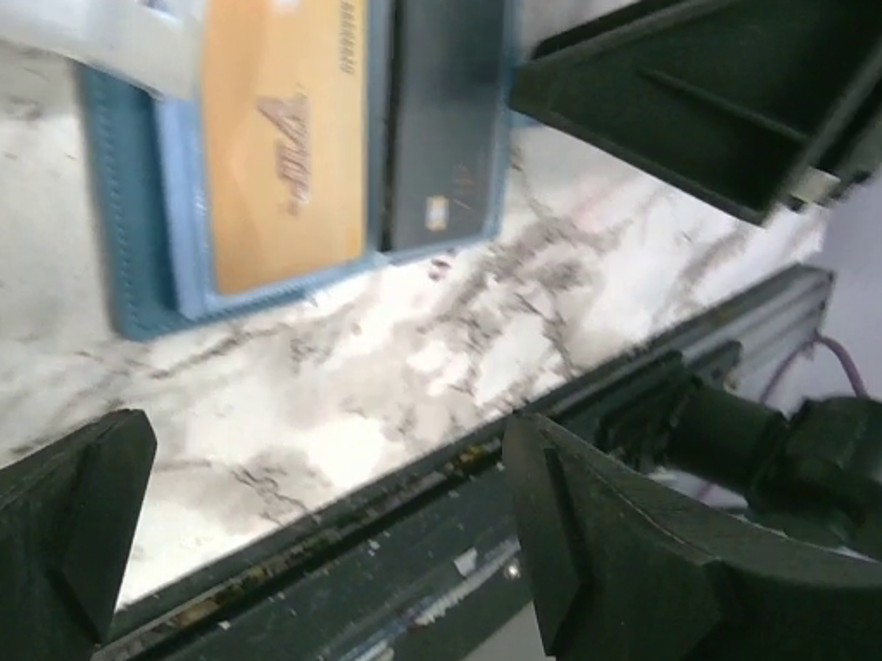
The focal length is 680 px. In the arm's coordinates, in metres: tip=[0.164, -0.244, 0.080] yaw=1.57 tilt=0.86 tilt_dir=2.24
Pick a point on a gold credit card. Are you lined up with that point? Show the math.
Gold credit card: pixel (283, 66)
Going straight down, the gripper lands at: (174, 344)
Offset right in the picture: about 0.031 m
Offset up in the picture: about 0.075 m
Picture right, in the arm's axes = (cos(yaw), sin(yaw)) = (cos(1.57), sin(1.57)) = (0.001, 1.000)
Picture up, in the arm's axes = (-sin(yaw), cos(yaw)) = (-1.000, 0.001)
Move = offset right * picture right + offset up * picture up = 0.031 * (0.001, 1.000) + 0.075 * (-1.000, 0.001) = (-0.075, 0.031) m
Goal = tip + move = (0.164, -0.244) + (-0.075, 0.031) = (0.089, -0.213) m
Length of the move = sqrt((-0.075)^2 + 0.031^2) = 0.081 m
Lined up (within 0.02 m)? 0.081 >= 0.02, so no
